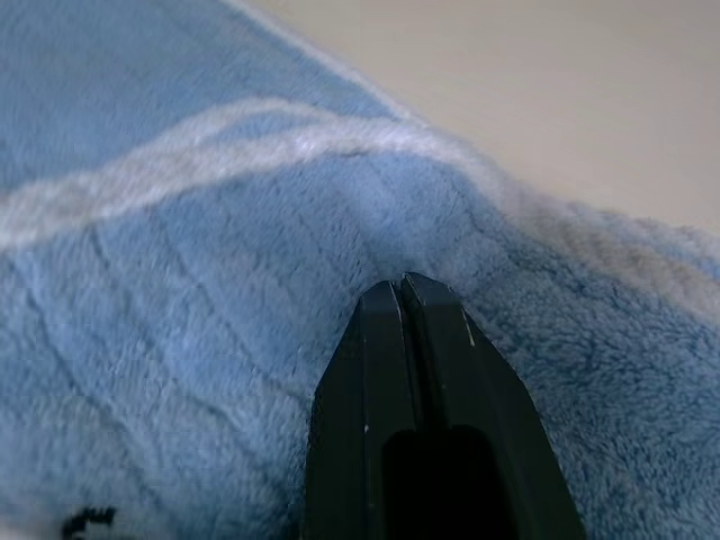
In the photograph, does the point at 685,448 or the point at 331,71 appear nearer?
the point at 685,448

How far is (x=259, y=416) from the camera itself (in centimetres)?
7.6

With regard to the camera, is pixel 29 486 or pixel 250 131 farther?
pixel 250 131

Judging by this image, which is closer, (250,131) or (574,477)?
(574,477)

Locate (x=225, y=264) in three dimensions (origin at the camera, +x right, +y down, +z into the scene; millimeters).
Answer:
(-26, -1, 88)

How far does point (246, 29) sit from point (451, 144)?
0.241 ft

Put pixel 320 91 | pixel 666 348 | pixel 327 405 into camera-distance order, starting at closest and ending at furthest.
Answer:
pixel 327 405, pixel 666 348, pixel 320 91

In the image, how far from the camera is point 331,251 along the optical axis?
97 millimetres

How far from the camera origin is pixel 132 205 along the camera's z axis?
88 millimetres

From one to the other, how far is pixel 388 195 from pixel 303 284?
0.102 feet

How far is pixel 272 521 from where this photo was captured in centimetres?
6.9

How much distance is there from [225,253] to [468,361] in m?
0.05

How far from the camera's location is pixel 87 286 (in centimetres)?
7.9

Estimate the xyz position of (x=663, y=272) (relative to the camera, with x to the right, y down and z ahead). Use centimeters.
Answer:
(6.7, 0.1, 9.6)

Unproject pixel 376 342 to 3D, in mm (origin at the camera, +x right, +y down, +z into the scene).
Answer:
(3, 12, 71)

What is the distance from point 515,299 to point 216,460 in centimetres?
6.6

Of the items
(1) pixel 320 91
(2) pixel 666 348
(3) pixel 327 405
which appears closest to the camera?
(3) pixel 327 405

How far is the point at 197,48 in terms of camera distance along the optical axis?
0.411 feet

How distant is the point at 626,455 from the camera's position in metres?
0.08

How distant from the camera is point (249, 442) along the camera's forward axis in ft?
0.24

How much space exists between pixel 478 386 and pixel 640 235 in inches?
2.65

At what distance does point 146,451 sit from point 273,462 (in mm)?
20

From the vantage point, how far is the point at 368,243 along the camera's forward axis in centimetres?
10.0
